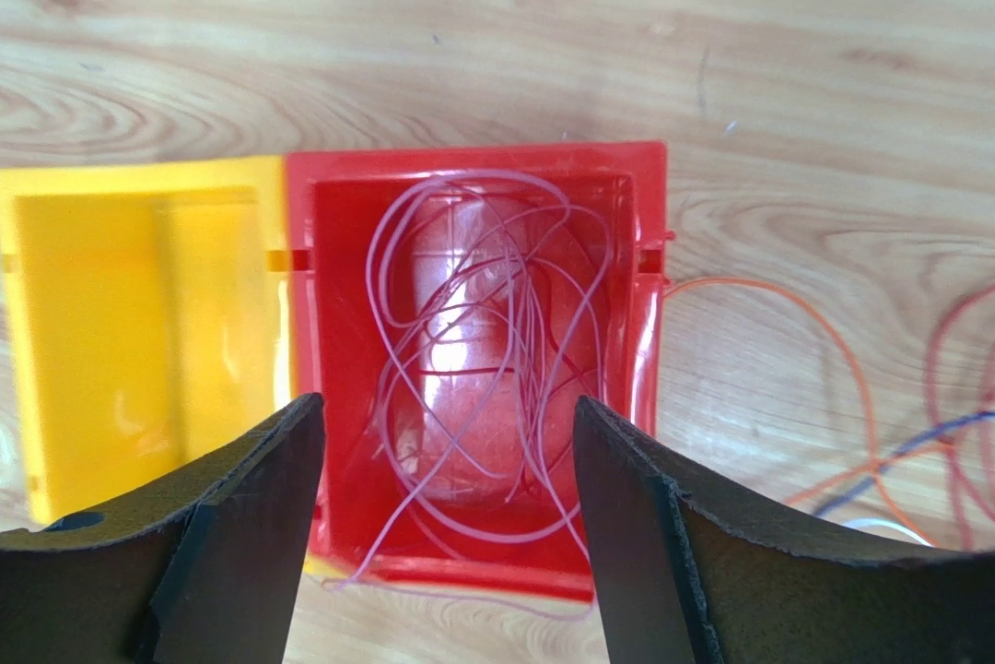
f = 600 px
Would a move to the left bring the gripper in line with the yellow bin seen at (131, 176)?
yes
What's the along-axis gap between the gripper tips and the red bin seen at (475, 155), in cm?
7.9
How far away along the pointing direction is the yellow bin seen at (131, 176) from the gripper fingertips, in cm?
9.5
